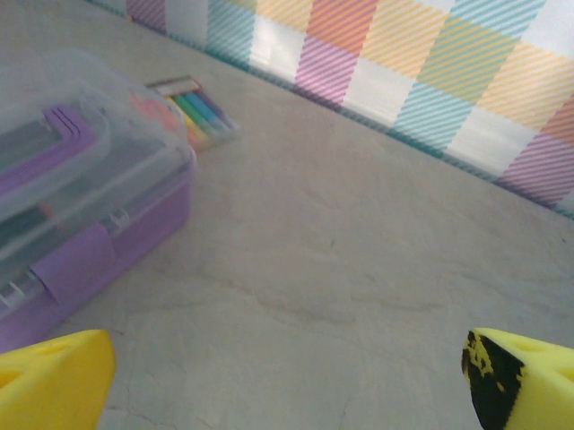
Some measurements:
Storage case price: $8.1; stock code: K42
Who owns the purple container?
Can't tell from the photo
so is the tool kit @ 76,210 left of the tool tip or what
yes
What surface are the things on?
A grayish, stone-like surface
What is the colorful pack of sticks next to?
Box
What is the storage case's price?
$8.1
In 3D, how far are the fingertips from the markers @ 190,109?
~42.1cm
